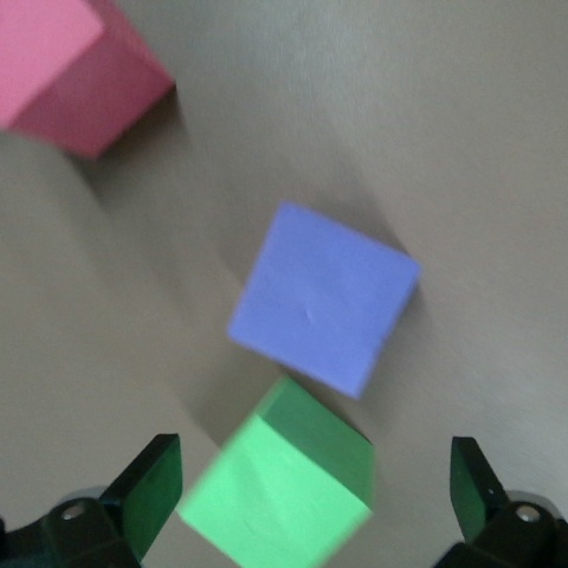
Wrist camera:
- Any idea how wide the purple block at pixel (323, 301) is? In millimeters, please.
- 60 millimeters or so.
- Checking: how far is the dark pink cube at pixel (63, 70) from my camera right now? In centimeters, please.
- It's 18.1 centimeters away.
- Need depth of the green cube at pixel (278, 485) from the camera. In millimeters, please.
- The depth is 194 millimeters.
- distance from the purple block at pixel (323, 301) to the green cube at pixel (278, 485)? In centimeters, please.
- Approximately 8.2 centimeters.
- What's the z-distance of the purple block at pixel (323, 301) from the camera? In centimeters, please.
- Its depth is about 18.2 centimeters.
